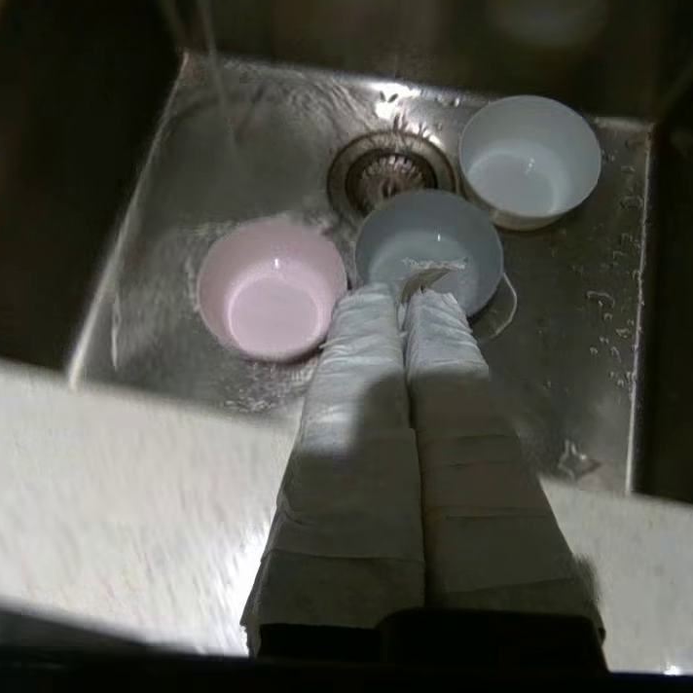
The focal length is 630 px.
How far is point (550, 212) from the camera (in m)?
0.55
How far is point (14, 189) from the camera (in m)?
0.44
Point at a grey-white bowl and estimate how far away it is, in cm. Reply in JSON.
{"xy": [530, 160], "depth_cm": 56.4}
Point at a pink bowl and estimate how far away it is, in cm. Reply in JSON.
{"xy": [271, 298], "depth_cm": 54.2}
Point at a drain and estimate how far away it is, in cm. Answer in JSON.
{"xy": [387, 174], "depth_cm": 58.1}
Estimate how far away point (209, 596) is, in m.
0.27
